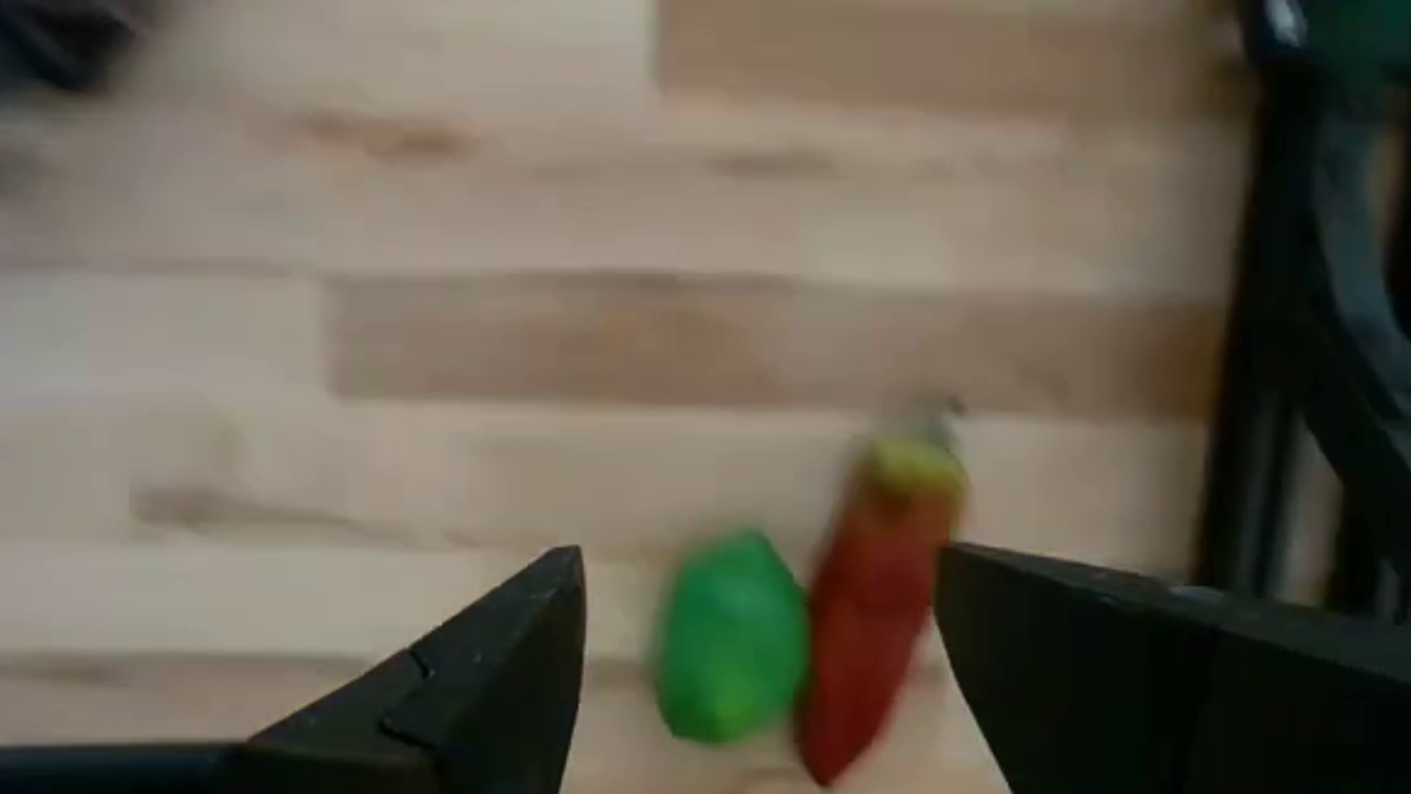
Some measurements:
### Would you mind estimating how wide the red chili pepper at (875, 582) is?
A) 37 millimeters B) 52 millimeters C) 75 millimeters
A) 37 millimeters

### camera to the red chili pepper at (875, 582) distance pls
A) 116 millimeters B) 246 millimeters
B) 246 millimeters

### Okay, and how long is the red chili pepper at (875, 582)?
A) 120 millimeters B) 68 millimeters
A) 120 millimeters

